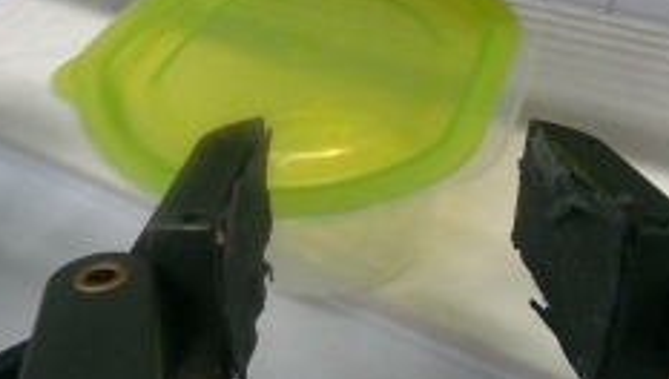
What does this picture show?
A clear plastic container with a translucent yellow-green lid sits on a pale surface, seen between two dark, worn gripper fingers.
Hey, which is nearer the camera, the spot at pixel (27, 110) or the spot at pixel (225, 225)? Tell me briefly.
Pretty sure it's the spot at pixel (225, 225).
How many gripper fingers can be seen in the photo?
There are two gripper fingers in view.
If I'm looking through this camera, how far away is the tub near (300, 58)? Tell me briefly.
The camera is 16.5 cm from the tub near (300, 58).
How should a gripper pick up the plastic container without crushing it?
Close gently on opposite sides of it and use only light force, since thin plastic can bend.
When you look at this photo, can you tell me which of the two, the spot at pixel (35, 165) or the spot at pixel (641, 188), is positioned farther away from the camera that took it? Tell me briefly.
My answer is the spot at pixel (35, 165).
